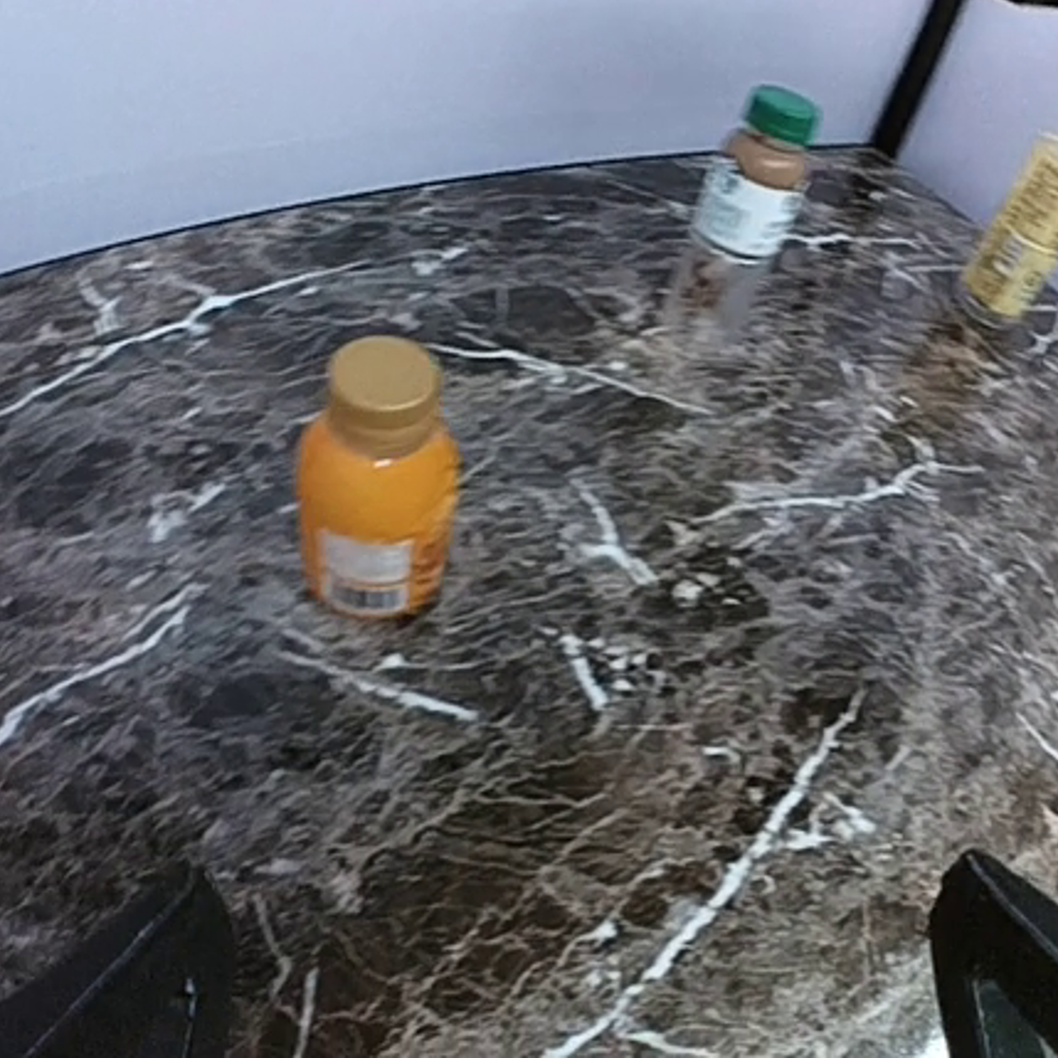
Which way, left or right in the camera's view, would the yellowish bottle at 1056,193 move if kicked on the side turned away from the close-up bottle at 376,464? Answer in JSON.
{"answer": "left"}
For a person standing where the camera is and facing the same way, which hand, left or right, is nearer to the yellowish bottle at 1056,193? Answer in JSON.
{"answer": "right"}
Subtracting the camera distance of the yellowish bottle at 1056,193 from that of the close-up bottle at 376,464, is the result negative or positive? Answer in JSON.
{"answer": "negative"}
